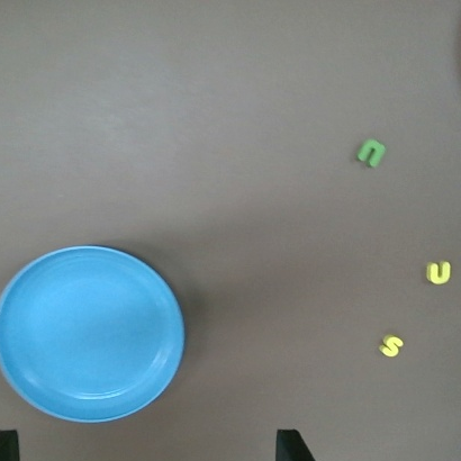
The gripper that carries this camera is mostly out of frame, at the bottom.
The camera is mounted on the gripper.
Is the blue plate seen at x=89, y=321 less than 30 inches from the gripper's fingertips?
yes

